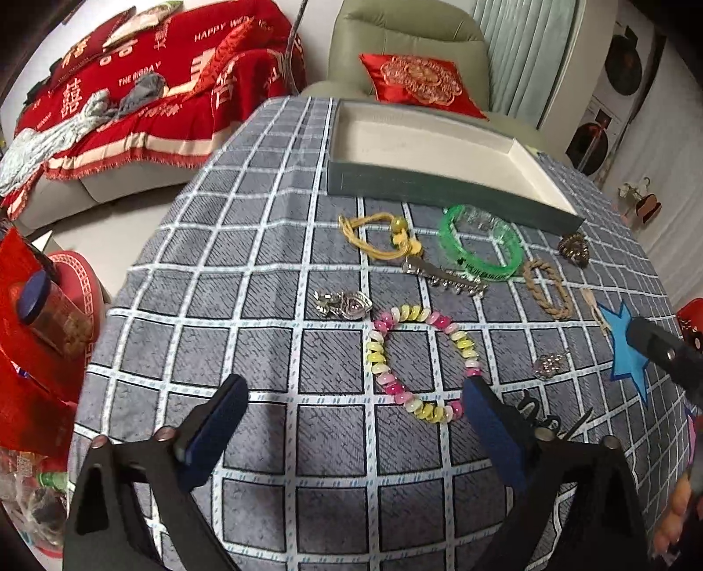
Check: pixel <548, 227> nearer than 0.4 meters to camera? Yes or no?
yes
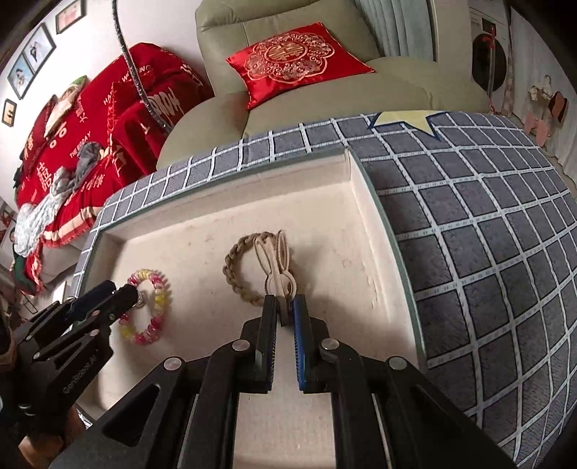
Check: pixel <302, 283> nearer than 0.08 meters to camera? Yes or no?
no
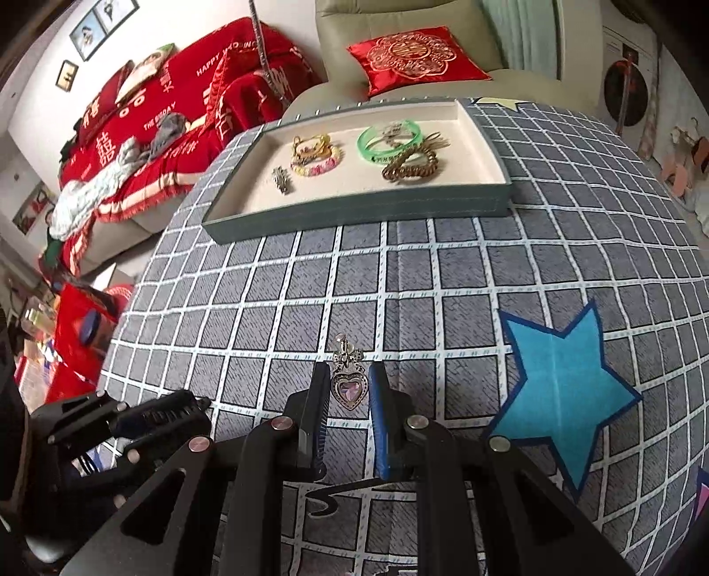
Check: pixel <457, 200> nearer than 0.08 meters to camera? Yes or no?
no
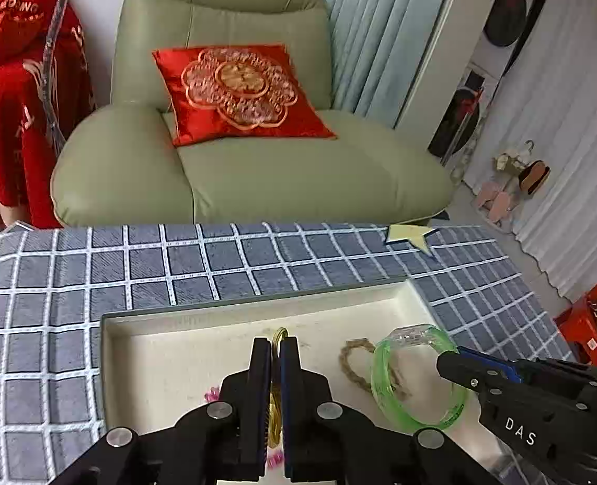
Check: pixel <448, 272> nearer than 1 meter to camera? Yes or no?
yes
